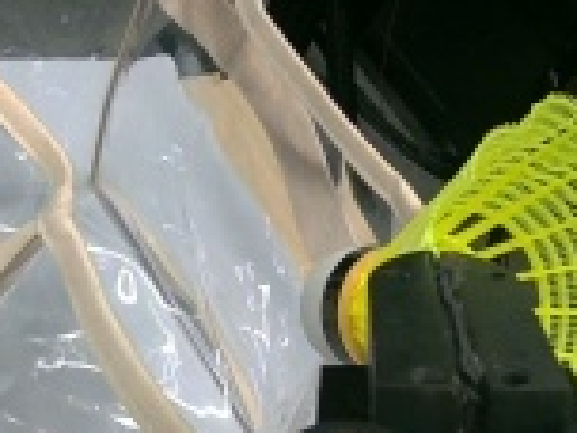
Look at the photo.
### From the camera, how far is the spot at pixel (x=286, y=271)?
About 20.2in

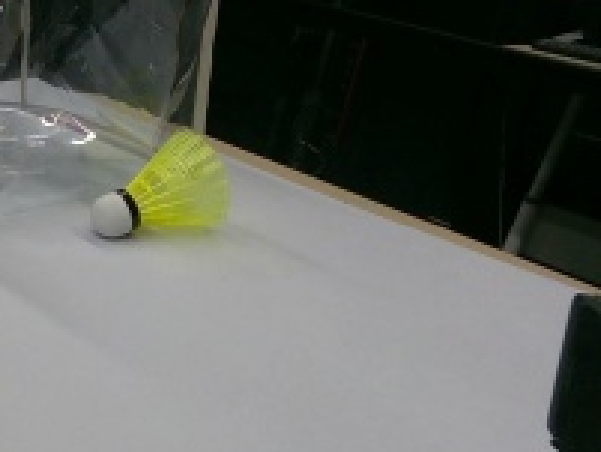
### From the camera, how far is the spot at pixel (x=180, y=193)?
About 15.3in

